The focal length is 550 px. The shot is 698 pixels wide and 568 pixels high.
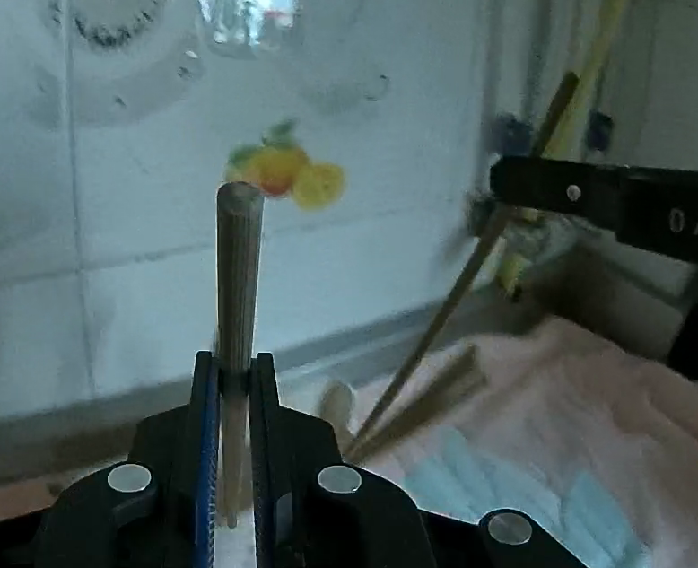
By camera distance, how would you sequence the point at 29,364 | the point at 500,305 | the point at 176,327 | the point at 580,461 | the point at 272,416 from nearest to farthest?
the point at 272,416 → the point at 29,364 → the point at 176,327 → the point at 580,461 → the point at 500,305

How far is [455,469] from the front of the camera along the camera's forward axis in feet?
1.71

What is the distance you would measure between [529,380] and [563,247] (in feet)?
0.63

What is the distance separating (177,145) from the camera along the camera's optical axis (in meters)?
0.31

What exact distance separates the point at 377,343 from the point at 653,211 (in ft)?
1.24

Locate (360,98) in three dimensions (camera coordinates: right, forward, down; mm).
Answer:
(11, 385, -133)

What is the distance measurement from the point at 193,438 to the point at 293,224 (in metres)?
0.32

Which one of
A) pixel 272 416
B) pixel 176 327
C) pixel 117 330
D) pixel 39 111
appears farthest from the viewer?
pixel 176 327

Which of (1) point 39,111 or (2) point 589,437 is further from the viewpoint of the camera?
(2) point 589,437

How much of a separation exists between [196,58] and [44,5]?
0.10 metres

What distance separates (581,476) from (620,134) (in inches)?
16.13

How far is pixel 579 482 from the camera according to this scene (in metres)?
0.52

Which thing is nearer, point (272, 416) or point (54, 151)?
point (272, 416)

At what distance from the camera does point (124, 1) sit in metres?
0.25

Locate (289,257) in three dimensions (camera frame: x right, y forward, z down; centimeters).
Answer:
(-4.5, 41.4, -2.0)

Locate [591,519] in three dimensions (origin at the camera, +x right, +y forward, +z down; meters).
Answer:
(0.248, 0.473, 0.231)

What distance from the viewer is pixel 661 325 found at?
2.139 feet

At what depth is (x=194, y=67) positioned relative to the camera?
296 mm

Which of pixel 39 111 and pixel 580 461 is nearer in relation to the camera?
pixel 39 111

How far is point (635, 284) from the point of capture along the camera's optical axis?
0.69 meters

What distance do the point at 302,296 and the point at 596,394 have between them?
402 millimetres

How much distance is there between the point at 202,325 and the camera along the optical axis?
0.39 metres

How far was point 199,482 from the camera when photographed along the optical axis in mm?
79
